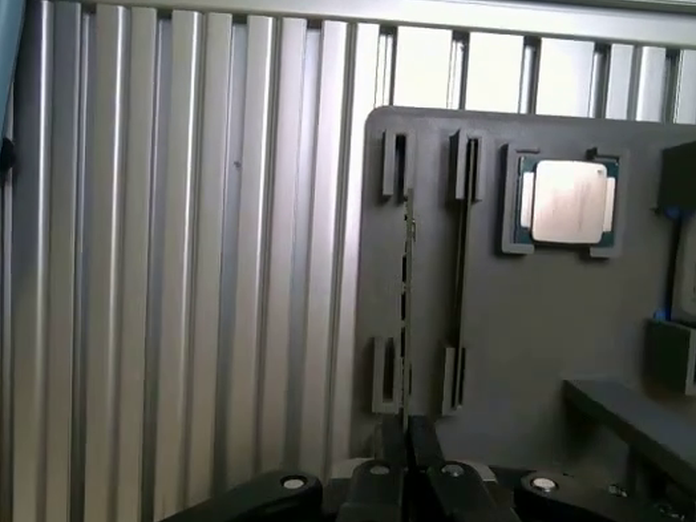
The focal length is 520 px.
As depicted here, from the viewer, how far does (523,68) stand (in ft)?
0.956

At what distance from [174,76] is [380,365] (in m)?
0.191

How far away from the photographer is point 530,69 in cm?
29.1

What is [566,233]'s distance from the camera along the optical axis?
26.8 centimetres

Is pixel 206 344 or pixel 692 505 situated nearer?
pixel 692 505

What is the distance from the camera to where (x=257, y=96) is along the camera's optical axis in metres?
0.288

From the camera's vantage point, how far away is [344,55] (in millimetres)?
288

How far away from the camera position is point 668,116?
0.292m

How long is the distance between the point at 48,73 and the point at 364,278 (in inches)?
7.95

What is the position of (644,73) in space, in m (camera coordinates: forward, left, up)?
(0.289, -0.166, 0.105)

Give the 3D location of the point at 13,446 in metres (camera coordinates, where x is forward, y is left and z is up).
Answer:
(0.288, 0.185, -0.103)

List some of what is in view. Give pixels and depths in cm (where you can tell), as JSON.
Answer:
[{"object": "ram", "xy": [404, 288]}, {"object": "grey holder", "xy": [534, 340], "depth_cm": 28.3}, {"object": "processor", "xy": [570, 206], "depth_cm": 26.8}]

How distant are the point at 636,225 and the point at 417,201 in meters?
0.121

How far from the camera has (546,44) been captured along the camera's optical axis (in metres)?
0.288

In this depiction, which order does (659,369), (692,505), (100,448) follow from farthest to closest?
(100,448)
(659,369)
(692,505)

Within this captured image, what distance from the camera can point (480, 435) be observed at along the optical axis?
0.283 metres

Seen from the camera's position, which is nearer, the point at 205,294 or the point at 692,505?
the point at 692,505

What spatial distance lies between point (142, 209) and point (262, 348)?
0.100 meters
